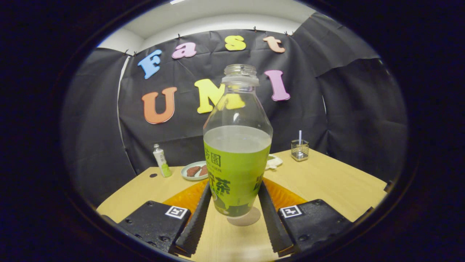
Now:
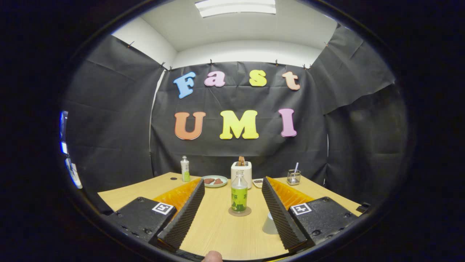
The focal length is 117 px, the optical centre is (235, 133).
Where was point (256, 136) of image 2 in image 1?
[242, 104]
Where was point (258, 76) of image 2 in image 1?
[235, 41]
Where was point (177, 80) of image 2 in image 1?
[141, 62]
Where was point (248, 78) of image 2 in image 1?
[223, 44]
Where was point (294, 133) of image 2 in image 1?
[287, 96]
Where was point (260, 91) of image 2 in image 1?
[239, 54]
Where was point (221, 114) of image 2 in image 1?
[195, 85]
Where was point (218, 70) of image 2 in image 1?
[188, 42]
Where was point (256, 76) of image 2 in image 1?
[233, 41]
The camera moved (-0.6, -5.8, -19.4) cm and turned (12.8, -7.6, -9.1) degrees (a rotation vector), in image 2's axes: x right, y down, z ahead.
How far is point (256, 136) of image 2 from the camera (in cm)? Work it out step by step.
Match in image 1: (242, 104)
Lens distortion: too large to triangulate
Depth by eye ~ 96.6 cm
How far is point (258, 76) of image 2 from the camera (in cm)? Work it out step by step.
Match in image 1: (235, 41)
Lens distortion: too large to triangulate
Depth by eye ~ 105.0 cm
